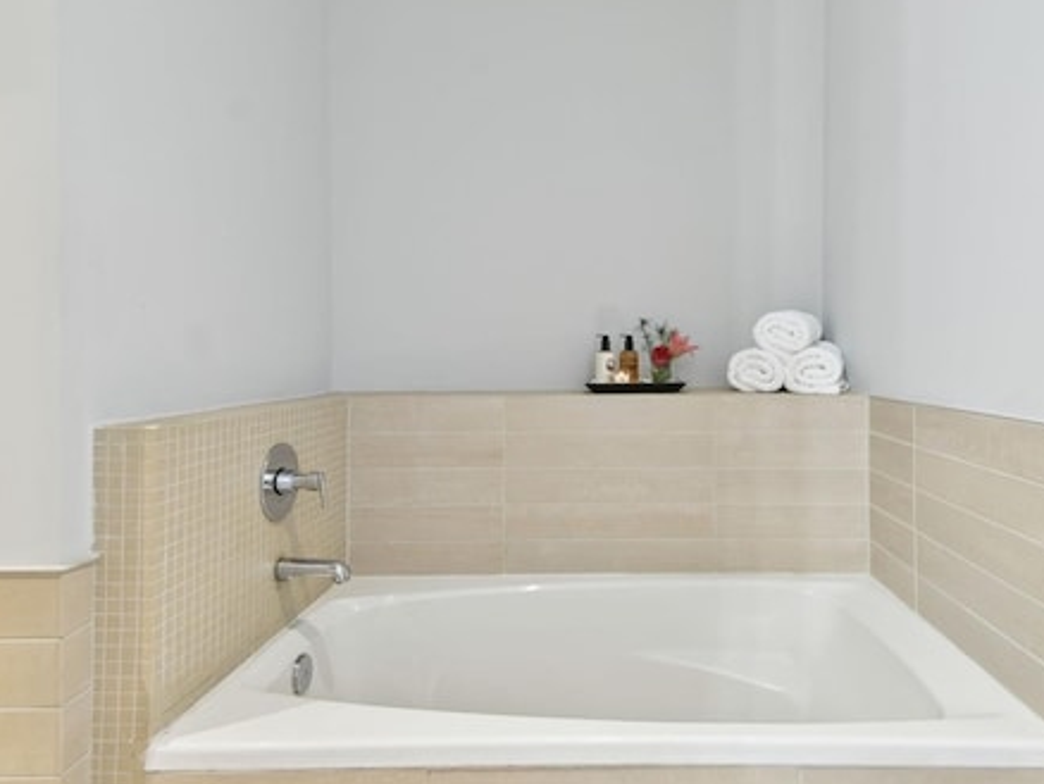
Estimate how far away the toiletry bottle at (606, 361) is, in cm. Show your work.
Edges: (608, 334), (604, 384)
Actual span ≈ 13.5 cm
Apparent span = sqrt((608 - 604)^2 + (384 - 334)^2) = 50 px
Focal length ≈ 910 px
Distance = focal length * actual span / apparent span = 910 * 13.5 / 50 = 245.7 cm
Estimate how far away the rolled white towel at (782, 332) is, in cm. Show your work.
Edges: (751, 331), (822, 331)
Actual span ≈ 18.6 cm
Apparent span = 822 - 751 = 71 px
Distance = focal length * actual span / apparent span = 910 * 18.6 / 71 = 238.4 cm
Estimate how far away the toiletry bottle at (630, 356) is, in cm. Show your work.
Edges: (628, 333), (628, 384)
Actual span ≈ 13.5 cm
Apparent span = 384 - 333 = 51 px
Distance = focal length * actual span / apparent span = 910 * 13.5 / 51 = 240.9 cm
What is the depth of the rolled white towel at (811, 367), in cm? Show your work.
Edges: (785, 367), (844, 367)
Actual span ≈ 15.3 cm
Apparent span = 844 - 785 = 59 px
Distance = focal length * actual span / apparent span = 910 * 15.3 / 59 = 236.0 cm
